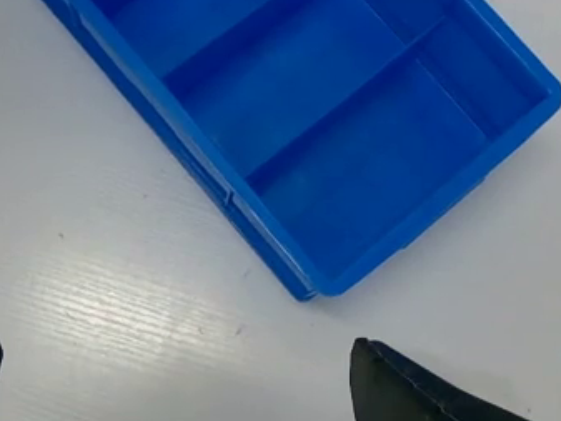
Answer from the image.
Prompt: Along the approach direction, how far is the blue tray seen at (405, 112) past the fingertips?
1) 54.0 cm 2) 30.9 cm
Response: 2) 30.9 cm

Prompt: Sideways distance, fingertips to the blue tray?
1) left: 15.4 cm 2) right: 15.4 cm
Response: 2) right: 15.4 cm

